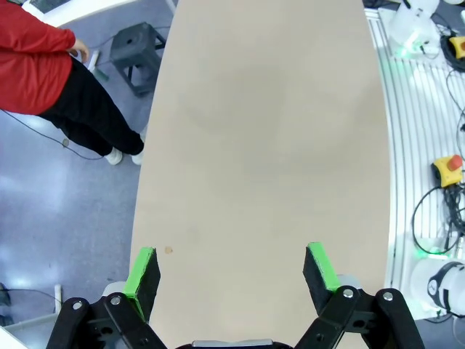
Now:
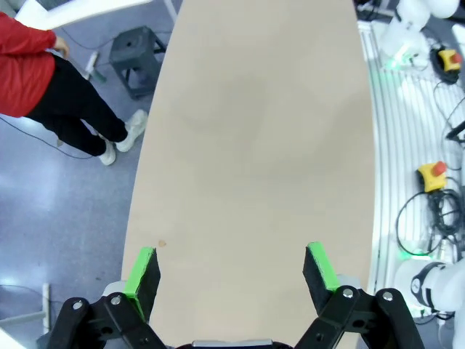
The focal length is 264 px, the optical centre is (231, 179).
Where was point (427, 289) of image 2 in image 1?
[445, 290]
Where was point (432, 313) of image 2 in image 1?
[448, 313]
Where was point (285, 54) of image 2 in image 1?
[290, 44]
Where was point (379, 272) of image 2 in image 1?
[395, 272]
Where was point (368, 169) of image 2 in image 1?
[383, 165]
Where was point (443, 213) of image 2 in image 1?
[460, 208]
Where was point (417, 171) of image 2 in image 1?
[432, 165]
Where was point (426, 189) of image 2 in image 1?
[443, 184]
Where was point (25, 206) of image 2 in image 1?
[34, 209]
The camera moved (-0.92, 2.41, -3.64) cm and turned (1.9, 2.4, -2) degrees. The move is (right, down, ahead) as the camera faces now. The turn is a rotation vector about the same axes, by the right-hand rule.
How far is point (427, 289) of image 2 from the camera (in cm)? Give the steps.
Match in image 1: (445, 290)
Lens distortion: too large to triangulate
Depth ≈ 46.3 cm
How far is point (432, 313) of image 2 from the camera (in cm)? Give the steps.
Match in image 1: (448, 313)
Lens distortion: too large to triangulate
Depth ≈ 58.8 cm
